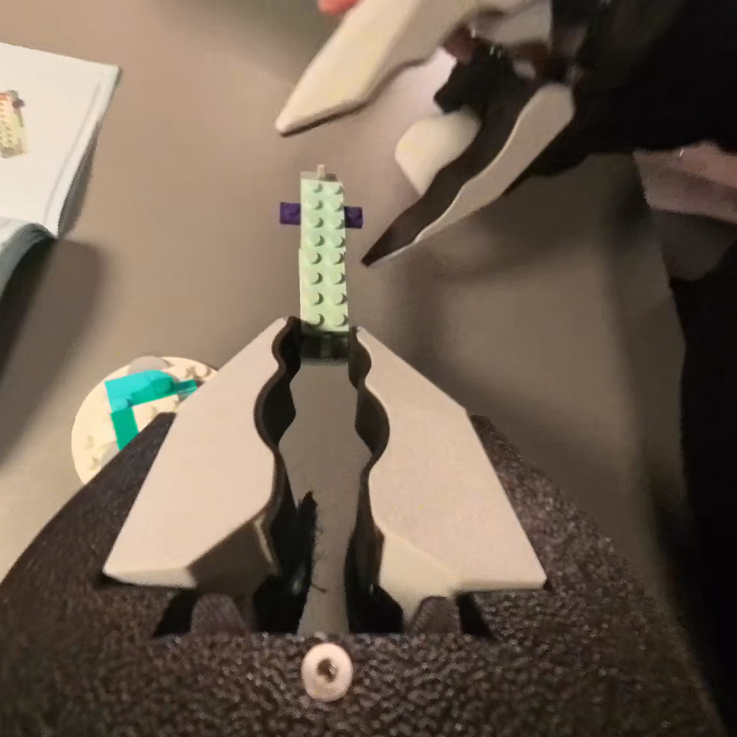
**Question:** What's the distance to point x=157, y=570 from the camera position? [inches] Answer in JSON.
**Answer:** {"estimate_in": 2.4}

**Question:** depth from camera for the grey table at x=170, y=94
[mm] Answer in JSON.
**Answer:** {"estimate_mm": 240}

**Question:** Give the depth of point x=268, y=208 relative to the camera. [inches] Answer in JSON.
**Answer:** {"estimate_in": 8.9}

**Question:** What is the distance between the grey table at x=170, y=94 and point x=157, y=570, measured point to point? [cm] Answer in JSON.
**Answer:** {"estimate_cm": 27.5}

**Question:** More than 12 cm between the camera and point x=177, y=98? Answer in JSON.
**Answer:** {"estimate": true}

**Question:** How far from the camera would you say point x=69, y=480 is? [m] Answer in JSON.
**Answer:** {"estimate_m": 0.144}

